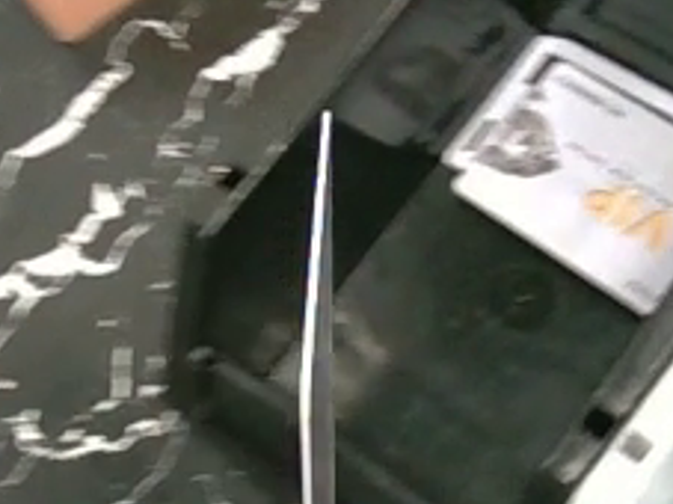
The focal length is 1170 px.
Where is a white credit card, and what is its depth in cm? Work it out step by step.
Location: (591, 161)
Edges: (543, 251), (654, 83)
Apparent size = √((654 - 543)² + (251 - 83)²) = 201 px
Real size ≈ 6.3 cm
Depth = focal length · real size / apparent size = 1170 · 6.3 / 201 = 36.7 cm
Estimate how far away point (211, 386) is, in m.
0.321
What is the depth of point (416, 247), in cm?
36.1
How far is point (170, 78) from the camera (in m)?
0.405
